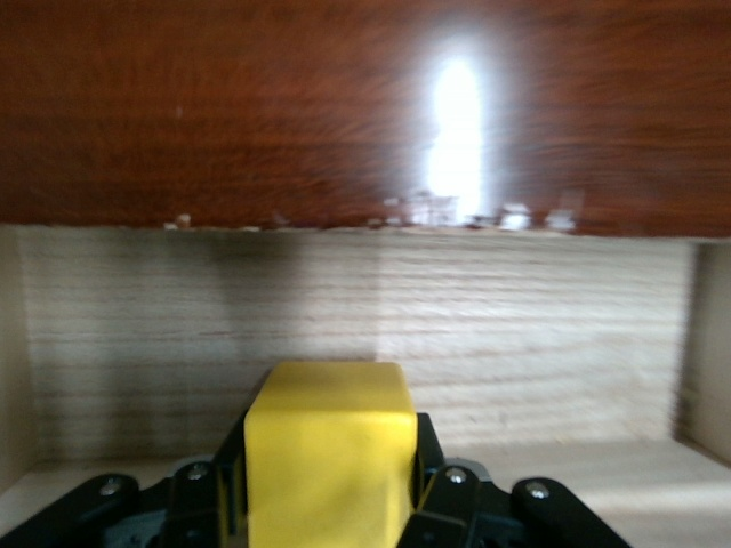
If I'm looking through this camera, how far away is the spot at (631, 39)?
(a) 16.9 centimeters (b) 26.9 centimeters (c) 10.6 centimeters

c

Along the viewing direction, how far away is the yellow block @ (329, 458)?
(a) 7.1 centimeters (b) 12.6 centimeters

b

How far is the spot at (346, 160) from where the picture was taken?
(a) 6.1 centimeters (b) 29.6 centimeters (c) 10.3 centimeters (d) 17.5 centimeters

c

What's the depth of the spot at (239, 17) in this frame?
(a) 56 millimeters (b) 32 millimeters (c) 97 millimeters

c

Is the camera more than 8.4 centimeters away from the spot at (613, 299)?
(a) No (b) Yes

b

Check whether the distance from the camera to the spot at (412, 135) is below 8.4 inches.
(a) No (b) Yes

b

